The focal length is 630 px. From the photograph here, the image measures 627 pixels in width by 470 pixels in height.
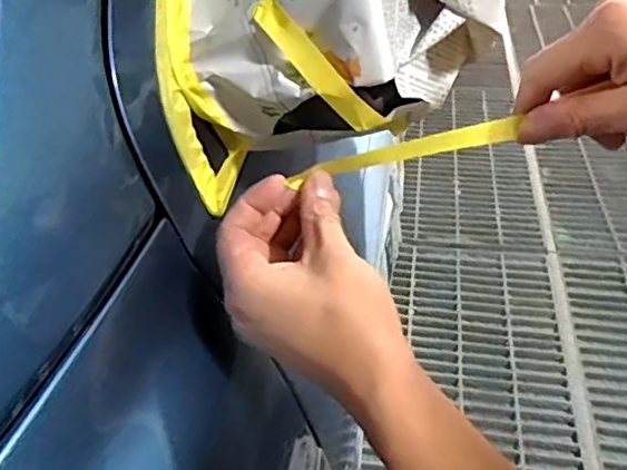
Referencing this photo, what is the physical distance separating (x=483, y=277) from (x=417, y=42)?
1630 mm

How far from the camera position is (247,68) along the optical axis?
1.126 ft

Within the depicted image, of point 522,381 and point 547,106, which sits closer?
point 547,106

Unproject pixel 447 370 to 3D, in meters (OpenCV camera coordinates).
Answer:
(0.351, 0.355, 1.659)

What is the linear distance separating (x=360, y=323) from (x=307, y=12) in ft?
0.53

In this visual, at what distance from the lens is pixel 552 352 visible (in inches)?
65.86

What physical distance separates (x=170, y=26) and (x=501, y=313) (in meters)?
1.62

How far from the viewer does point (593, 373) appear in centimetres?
161.0

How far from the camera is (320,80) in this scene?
0.33 m

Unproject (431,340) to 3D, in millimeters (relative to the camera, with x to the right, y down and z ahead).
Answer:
(322, 287, 1722)

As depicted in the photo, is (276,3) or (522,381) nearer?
(276,3)

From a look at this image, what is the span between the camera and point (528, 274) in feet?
6.25

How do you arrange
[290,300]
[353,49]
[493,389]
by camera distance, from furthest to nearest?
1. [493,389]
2. [353,49]
3. [290,300]

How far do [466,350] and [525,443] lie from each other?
29.3cm

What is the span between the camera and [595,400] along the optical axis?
1.55 m

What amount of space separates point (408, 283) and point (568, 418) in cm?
58.2

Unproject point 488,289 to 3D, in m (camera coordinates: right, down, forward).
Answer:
(0.518, 0.160, 1.875)

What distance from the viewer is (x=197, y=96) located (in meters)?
0.35

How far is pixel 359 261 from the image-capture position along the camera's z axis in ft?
1.01

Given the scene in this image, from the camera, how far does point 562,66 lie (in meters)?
0.31

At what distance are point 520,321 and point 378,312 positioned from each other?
62.55 inches

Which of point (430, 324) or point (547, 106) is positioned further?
point (430, 324)

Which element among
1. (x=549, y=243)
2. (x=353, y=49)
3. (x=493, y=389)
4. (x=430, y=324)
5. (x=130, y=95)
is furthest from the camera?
(x=549, y=243)
